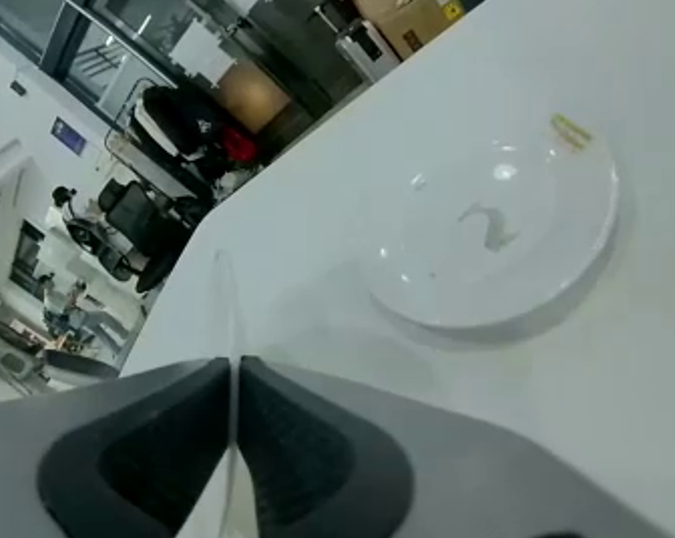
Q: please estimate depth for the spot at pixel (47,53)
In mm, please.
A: 1640 millimetres.
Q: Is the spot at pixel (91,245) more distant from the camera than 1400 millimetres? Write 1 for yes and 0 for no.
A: 1
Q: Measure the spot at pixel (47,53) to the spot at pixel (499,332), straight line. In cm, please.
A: 399.2 centimetres.
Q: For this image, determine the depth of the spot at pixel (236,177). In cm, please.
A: 263.5 centimetres.
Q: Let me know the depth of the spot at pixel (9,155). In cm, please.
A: 203.5 centimetres.
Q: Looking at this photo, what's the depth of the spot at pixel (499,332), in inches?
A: 5.8 inches.
